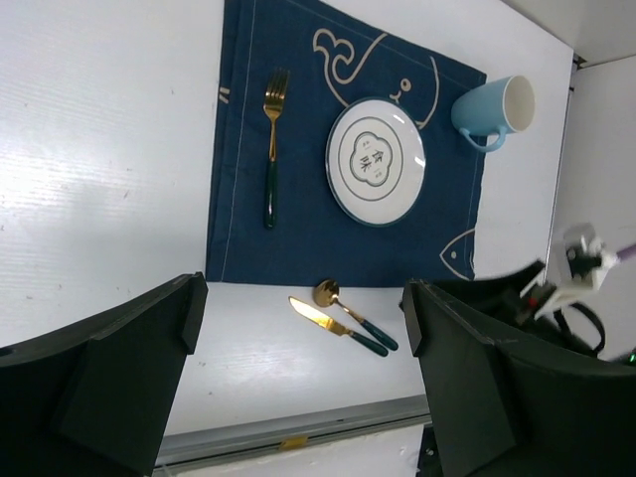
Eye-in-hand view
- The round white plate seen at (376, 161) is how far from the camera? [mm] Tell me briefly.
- Maybe 561 mm.
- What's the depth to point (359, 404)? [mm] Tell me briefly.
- Approximately 593 mm.
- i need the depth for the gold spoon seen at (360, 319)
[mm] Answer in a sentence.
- It's roughly 573 mm from the lens.
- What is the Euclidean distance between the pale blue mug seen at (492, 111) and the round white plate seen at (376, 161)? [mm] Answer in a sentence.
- My estimate is 184 mm.
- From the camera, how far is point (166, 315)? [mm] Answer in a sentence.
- I'd estimate 122 mm.
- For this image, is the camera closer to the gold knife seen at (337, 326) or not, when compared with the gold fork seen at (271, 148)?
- No
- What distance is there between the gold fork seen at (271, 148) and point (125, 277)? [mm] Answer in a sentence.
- It's about 222 mm.
